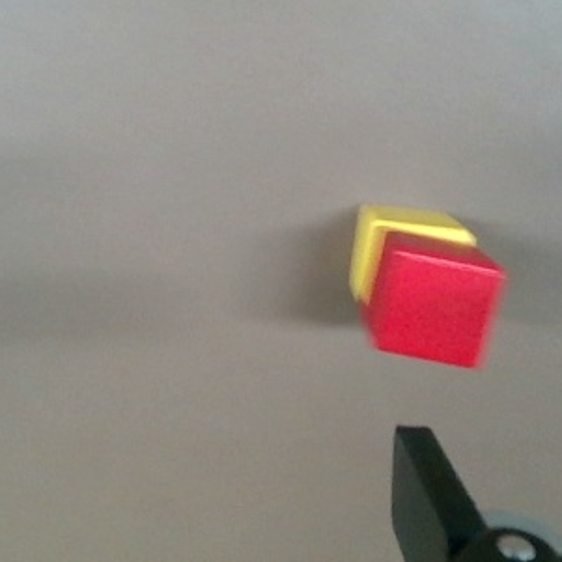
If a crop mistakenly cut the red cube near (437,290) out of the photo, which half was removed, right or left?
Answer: right
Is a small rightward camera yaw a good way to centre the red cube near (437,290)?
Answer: yes
